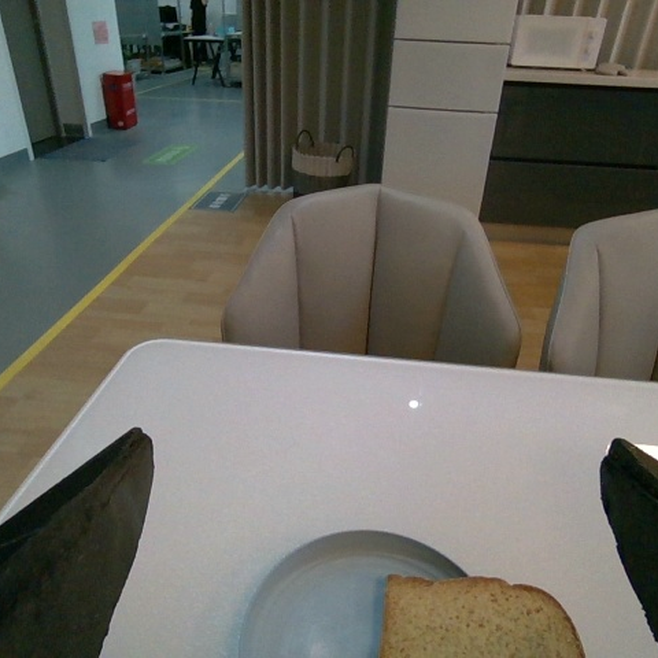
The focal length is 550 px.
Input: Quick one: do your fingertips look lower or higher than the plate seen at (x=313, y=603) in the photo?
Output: higher
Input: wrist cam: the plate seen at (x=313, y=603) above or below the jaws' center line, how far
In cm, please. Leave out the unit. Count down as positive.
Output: 34.1
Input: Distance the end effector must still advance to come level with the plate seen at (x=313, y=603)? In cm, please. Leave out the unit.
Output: 19.8
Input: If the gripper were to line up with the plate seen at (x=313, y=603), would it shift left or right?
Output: left
